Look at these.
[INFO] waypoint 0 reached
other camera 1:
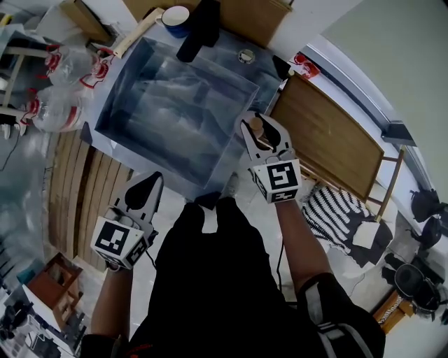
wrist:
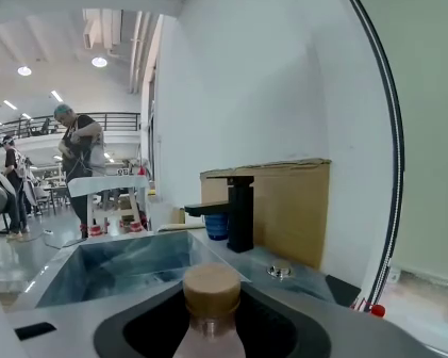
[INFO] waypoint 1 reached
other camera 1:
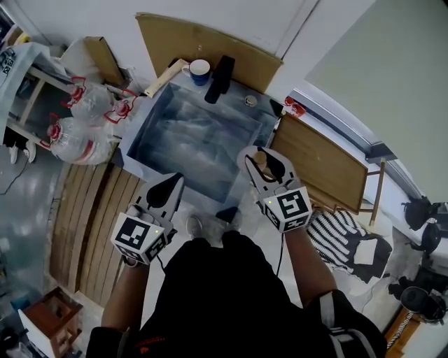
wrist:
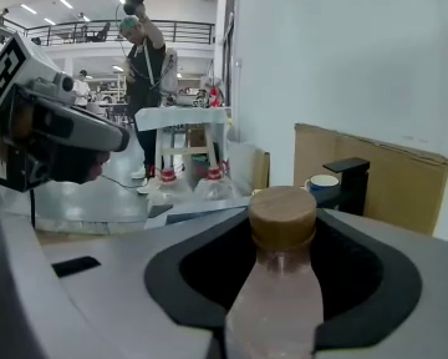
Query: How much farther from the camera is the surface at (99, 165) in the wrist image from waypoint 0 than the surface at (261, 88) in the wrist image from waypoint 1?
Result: 0.245 meters
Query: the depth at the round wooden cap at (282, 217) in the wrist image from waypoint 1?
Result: ~0.090 meters
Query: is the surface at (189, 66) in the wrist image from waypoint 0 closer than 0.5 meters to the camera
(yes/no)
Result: no
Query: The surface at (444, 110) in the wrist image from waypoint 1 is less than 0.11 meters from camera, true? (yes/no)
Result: no
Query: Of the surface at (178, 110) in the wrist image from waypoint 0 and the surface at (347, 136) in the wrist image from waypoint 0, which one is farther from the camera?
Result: the surface at (178, 110) in the wrist image from waypoint 0
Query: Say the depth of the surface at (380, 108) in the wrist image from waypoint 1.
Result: ~0.316 meters
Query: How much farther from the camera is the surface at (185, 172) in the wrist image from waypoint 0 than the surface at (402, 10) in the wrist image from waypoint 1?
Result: 0.904 meters
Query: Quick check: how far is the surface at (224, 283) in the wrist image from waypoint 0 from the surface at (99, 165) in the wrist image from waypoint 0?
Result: ~1.872 meters
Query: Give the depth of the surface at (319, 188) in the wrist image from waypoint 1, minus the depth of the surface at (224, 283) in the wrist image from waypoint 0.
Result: 0.348 meters
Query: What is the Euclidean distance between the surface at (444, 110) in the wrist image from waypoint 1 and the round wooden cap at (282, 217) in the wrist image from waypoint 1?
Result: ~0.377 meters
